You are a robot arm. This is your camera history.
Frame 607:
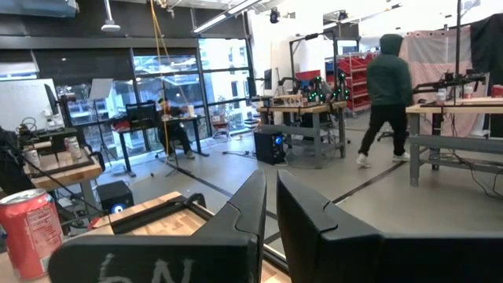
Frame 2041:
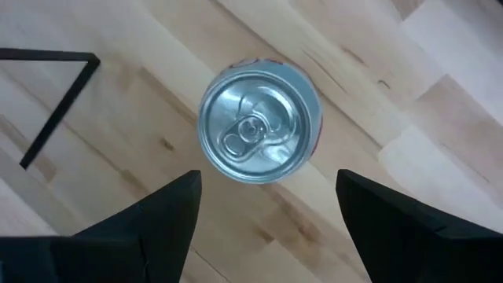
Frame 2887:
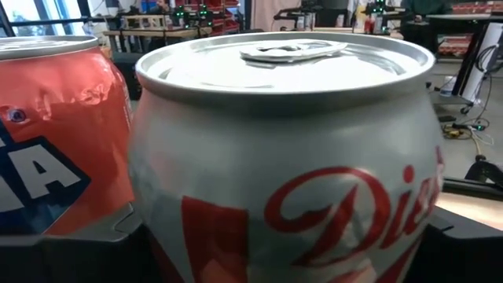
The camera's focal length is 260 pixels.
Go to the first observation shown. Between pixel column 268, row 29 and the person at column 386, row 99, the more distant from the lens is pixel column 268, row 29.
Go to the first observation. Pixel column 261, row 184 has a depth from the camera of 0.09 meters.
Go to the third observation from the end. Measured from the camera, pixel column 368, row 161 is 3.29 meters away.
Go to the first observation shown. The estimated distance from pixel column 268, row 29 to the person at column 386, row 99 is 2.60 meters.
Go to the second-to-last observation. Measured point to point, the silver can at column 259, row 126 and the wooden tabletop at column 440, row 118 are 0.18 meters apart.
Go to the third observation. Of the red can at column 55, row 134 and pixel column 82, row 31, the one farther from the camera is pixel column 82, row 31.
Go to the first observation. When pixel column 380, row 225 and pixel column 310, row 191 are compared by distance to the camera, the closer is pixel column 310, row 191.
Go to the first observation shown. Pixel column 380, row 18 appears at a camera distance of 4.90 meters.
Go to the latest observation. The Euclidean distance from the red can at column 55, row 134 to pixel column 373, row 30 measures 2.99 meters.
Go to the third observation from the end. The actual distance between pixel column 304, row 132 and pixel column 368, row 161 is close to 0.91 meters.
